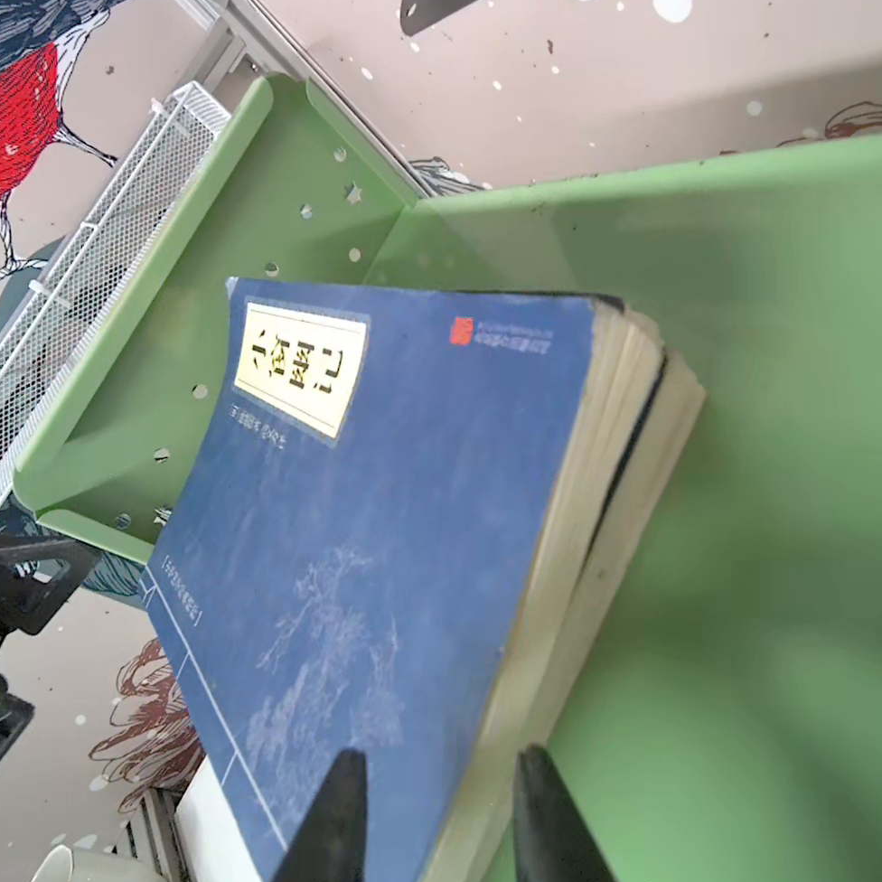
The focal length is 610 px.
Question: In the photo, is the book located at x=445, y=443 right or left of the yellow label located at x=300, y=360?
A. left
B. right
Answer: B

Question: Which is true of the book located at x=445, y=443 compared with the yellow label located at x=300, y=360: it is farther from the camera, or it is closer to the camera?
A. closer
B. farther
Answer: A

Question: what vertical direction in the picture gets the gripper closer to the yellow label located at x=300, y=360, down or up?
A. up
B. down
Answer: A

